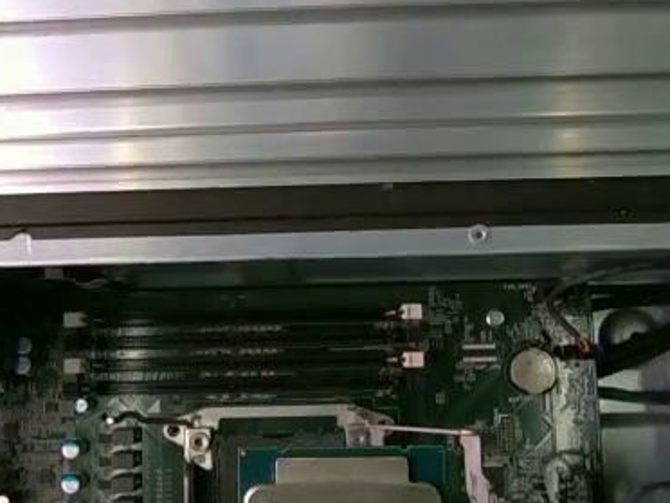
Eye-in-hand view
The spot at pixel (398, 356) lies at roughly 31.5 centimeters from the camera.
The estimated depth of the spot at pixel (209, 62) from the camera is 36.1 centimeters.
The image puts the spot at pixel (208, 487) at a depth of 30.9 centimeters.
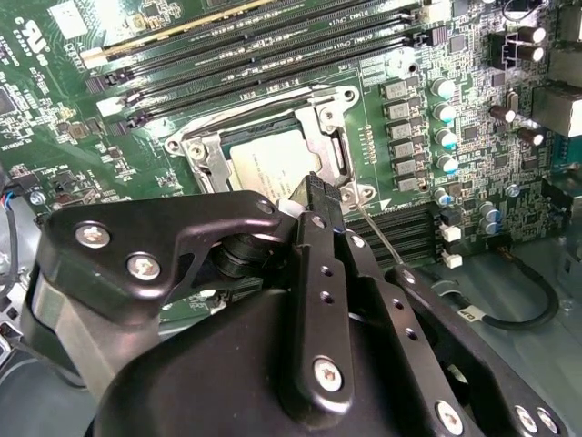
The spot at pixel (152, 244) lies at roughly 8.1 centimeters from the camera.
The estimated depth of the spot at pixel (21, 59) from the camera is 16.7 centimeters.
The image puts the spot at pixel (409, 367) at a depth of 7.6 centimeters.
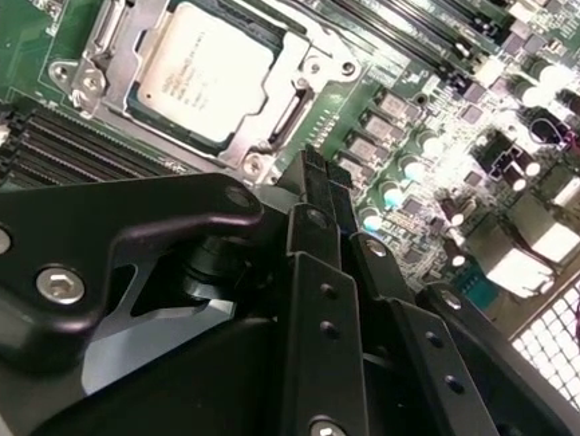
The spot at pixel (220, 409) lies at roughly 7.1 centimeters from the camera.
The estimated depth of the spot at pixel (52, 344) from the camera is 6.7 centimeters.
The image puts the spot at pixel (355, 124) at a depth of 21.4 centimeters.
